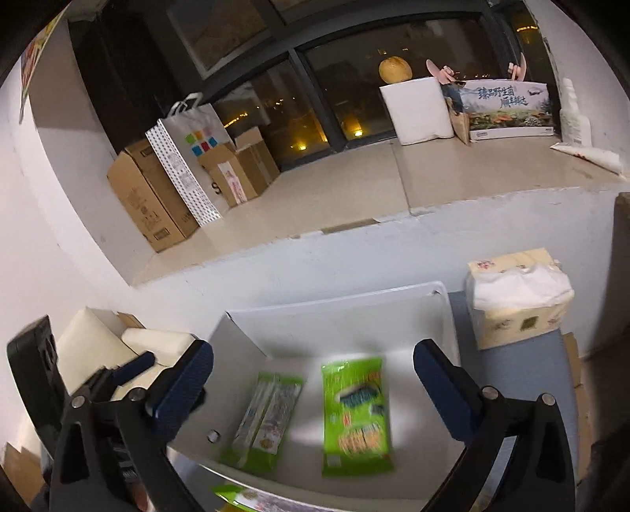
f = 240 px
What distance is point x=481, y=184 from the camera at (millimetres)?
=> around 291 mm
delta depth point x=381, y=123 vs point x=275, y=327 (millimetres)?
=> around 368 mm
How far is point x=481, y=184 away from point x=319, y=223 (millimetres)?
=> around 280 mm
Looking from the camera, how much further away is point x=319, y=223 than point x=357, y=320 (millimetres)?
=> around 129 mm
